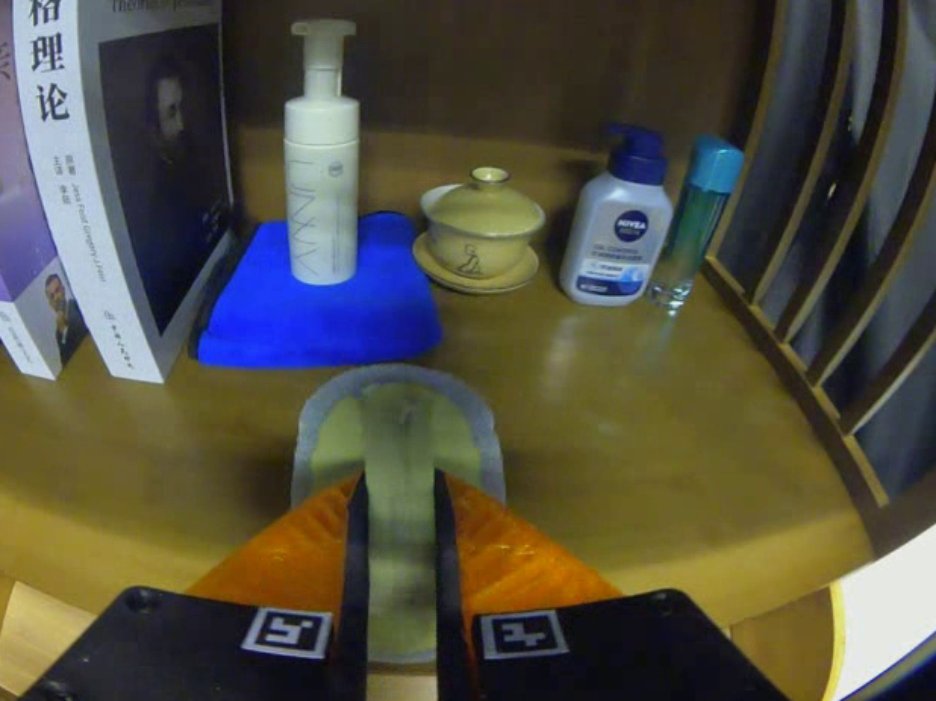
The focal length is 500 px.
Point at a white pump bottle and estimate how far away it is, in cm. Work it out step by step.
Pixel: (320, 161)
Opposite edges: (283, 151), (359, 151)
Span in the image = 359 − 283 = 76 px
True span ≈ 4.1 cm
Depth = focal length × true span ÷ span in the image = 500 × 4.1 ÷ 76 = 27.0 cm
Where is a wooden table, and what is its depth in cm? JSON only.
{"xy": [645, 448], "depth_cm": 22.2}
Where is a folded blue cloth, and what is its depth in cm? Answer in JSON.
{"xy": [320, 321], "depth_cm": 26.2}
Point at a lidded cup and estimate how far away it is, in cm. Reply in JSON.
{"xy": [480, 229], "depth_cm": 28.8}
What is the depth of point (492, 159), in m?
0.358
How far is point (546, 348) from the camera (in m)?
0.288
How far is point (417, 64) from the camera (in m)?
0.311
